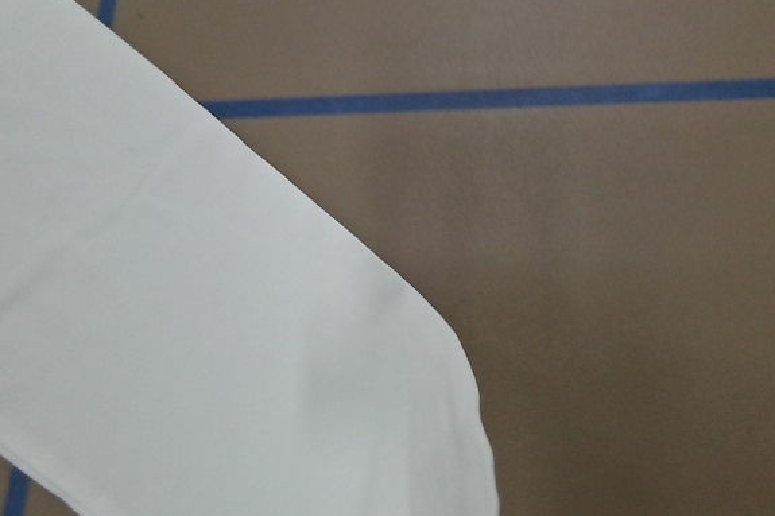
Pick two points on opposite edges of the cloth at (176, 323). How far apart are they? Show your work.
Real size ~ 17.2 cm
Edge pixels: (41, 483), (294, 186)
Size in pixels = sqrt((294 - 41)**2 + (483 - 186)**2) = 390 px
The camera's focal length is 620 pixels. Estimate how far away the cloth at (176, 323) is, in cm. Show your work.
Distance = focal length * real size / size in pixels = 620 * 17.2 / 390 = 27.3 cm
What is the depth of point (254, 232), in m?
0.294
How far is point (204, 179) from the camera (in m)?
0.304
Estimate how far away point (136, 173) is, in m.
0.309
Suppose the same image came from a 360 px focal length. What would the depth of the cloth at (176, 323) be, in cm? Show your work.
Distance = focal length * real size / size in pixels = 360 * 17.2 / 390 = 15.9 cm
